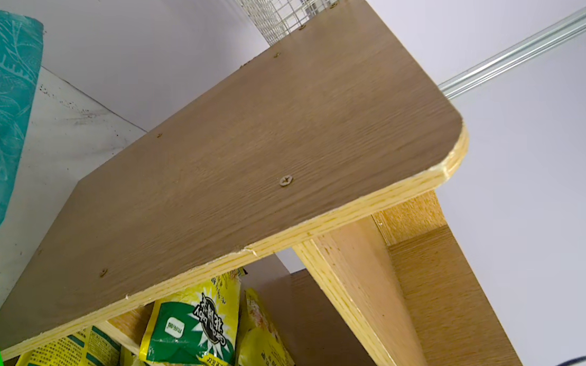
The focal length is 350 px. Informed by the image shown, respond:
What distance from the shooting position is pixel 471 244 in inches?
29.67

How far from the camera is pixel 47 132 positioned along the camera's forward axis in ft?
1.476

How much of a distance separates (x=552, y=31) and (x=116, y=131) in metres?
0.808

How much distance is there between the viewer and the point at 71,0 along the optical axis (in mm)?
429

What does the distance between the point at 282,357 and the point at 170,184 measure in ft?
0.836

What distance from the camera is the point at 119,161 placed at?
41.5cm

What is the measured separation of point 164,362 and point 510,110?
76.8 centimetres

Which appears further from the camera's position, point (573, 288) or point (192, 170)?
point (573, 288)

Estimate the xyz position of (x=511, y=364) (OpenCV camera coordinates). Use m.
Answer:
(0.203, 0.164, 0.381)

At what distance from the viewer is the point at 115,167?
1.325ft

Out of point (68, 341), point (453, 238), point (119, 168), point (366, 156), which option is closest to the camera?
point (366, 156)

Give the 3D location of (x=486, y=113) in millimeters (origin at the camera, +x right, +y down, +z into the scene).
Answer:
(362, -122, 797)

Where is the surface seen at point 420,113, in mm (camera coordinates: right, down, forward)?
(58, -30, 189)

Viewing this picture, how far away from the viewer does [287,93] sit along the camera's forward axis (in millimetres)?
285

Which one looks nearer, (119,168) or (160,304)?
(160,304)

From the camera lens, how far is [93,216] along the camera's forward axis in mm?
337

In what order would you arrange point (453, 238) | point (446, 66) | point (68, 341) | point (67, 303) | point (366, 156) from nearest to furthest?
point (366, 156) → point (67, 303) → point (68, 341) → point (453, 238) → point (446, 66)

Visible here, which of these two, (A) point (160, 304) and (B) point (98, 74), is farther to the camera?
(B) point (98, 74)

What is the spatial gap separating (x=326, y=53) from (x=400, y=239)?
0.320 meters

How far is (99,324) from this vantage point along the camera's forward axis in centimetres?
22.2

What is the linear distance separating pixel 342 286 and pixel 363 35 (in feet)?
0.569

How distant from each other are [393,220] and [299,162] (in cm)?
33.7

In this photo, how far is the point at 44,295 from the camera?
27.2 cm
